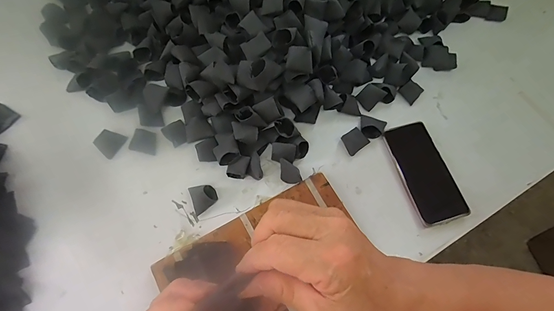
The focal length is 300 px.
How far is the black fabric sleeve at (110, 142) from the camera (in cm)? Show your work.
Opposite edges: (124, 135), (106, 157)
True size across the view ~ 4.5 cm
Size in the image = sqrt((124 - 106)**2 + (157 - 135)**2) = 28 px
Distance from the camera = focal length * true size / size in the image = 300 * 4.5 / 28 = 48.2 cm
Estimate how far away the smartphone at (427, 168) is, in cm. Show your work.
Opposite edges: (397, 127), (448, 221)
True size across the view ~ 16.7 cm
Size in the image = sqrt((448 - 397)**2 + (221 - 127)**2) = 107 px
Distance from the camera = focal length * true size / size in the image = 300 * 16.7 / 107 = 46.8 cm
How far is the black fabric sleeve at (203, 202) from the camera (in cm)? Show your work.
Opposite edges: (189, 187), (198, 216)
True size across the view ~ 4.4 cm
Size in the image = sqrt((198 - 189)**2 + (216 - 187)**2) = 30 px
Distance from the camera = focal length * true size / size in the image = 300 * 4.4 / 30 = 44.0 cm
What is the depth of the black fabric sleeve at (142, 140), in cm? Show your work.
Opposite edges: (129, 144), (156, 151)
True size across the view ~ 4.5 cm
Size in the image = sqrt((156 - 129)**2 + (151 - 144)**2) = 28 px
Distance from the camera = focal length * true size / size in the image = 300 * 4.5 / 28 = 48.2 cm
